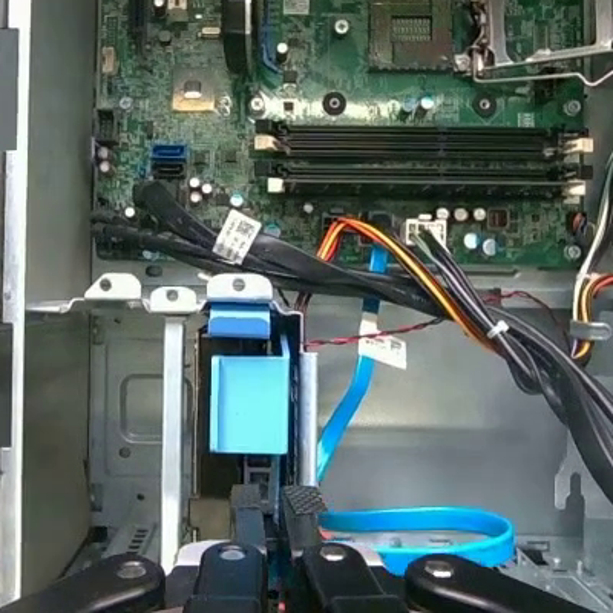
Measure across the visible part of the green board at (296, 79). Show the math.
Actual size: about 24.0 cm
Opposite edges: (99, 73), (581, 88)
Size in the image = sqrt((581 - 99)^2 + (88 - 73)^2) = 482 px
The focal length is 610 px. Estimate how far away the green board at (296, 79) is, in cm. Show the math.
Depth = focal length * actual size / size in the image = 610 * 24.0 / 482 = 30.4 cm
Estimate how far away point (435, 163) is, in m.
0.298
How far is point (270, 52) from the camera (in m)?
0.306
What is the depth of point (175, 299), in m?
0.164
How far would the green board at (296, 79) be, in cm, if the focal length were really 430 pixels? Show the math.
Depth = focal length * actual size / size in the image = 430 * 24.0 / 482 = 21.4 cm
